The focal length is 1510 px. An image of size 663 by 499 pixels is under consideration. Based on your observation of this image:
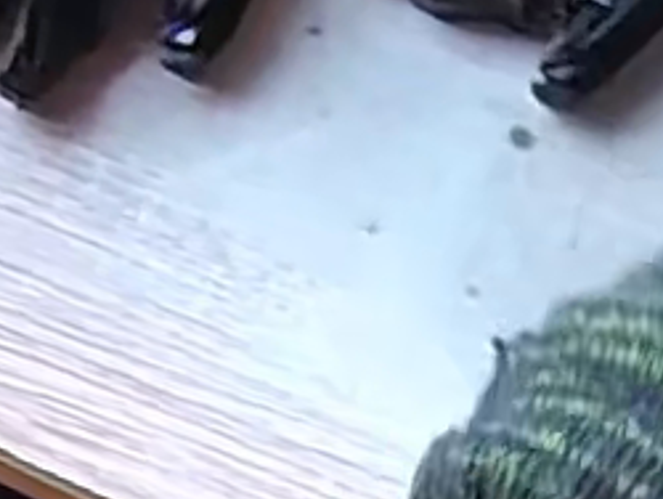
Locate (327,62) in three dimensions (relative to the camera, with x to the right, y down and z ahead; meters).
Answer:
(-0.001, -0.051, 0.417)

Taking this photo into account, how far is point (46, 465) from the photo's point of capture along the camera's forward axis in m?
0.360

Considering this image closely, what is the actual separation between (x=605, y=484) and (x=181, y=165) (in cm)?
15.8

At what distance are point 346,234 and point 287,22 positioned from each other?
2.66 inches

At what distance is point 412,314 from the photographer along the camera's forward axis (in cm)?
38.2

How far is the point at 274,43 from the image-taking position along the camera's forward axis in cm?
41.8

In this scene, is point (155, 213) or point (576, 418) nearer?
point (576, 418)

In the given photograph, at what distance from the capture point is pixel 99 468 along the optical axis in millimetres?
361

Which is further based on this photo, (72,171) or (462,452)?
(72,171)

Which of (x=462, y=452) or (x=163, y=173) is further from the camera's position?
(x=163, y=173)

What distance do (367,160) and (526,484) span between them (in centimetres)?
12.9

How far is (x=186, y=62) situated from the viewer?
408 millimetres

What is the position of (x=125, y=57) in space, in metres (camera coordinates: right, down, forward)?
(-0.056, -0.052, 0.410)

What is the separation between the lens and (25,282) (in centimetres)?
38.5

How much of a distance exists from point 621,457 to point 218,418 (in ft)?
0.381

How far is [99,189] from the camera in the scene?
0.397 metres

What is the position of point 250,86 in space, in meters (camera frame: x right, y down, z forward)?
(-0.022, -0.044, 0.411)

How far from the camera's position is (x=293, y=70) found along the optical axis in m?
0.414

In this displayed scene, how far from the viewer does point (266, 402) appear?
1.227 feet

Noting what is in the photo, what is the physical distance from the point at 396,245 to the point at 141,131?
7.5 centimetres

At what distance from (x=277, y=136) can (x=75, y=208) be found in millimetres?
57
